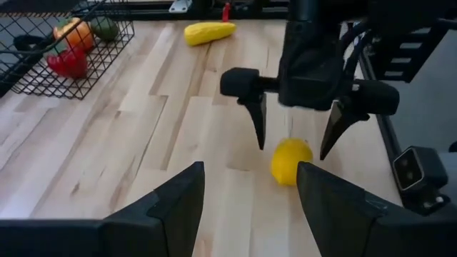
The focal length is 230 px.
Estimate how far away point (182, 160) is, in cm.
35.3
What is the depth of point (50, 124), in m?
0.421
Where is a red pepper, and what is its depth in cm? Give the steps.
Pixel: (66, 59)
Endpoints: (63, 76), (70, 48)
Apparent size = sqrt((70 - 63)**2 + (76 - 48)**2) = 29 px
Actual size ~ 6.0 cm
Depth = focal length * actual size / apparent size = 230 * 6.0 / 29 = 47.6 cm
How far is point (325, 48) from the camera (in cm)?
20.7
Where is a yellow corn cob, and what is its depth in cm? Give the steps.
Pixel: (202, 32)
Endpoints: (184, 37), (234, 24)
Apparent size = sqrt((234 - 184)**2 + (37 - 24)**2) = 52 px
Actual size ~ 11.9 cm
Depth = focal length * actual size / apparent size = 230 * 11.9 / 52 = 52.6 cm
